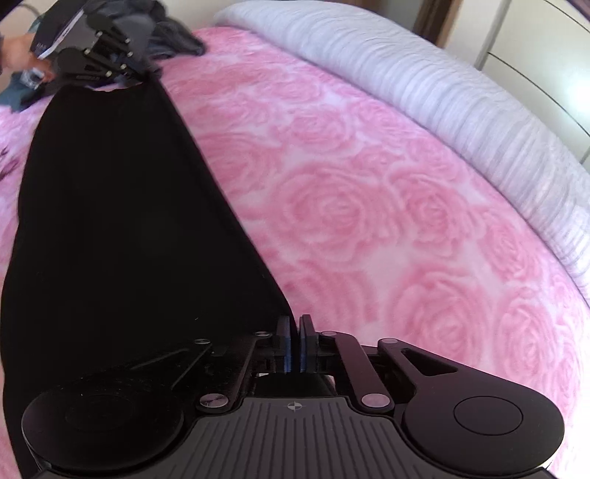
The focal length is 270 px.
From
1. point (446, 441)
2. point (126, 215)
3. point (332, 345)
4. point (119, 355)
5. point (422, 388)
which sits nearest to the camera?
point (446, 441)

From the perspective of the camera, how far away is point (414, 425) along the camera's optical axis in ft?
0.153

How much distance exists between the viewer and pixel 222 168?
0.300 metres

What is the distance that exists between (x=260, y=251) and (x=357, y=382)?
0.192 m

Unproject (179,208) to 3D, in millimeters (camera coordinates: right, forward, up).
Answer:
(-116, 247, 46)

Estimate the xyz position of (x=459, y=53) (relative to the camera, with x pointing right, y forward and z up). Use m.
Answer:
(1.067, 1.210, 1.337)

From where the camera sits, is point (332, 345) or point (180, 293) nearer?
point (332, 345)

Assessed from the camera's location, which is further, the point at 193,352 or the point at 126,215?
the point at 126,215

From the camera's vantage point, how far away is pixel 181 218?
0.242 meters

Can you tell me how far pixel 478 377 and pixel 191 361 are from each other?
0.085 m

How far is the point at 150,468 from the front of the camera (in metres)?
0.032

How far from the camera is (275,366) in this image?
0.097 meters

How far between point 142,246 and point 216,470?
0.225m

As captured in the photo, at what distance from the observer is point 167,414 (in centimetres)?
4.8

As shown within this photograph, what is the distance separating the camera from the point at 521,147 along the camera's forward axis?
339mm

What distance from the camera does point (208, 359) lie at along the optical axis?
0.082 m

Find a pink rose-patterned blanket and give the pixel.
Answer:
[350,206]

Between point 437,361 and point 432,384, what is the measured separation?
0.055ft
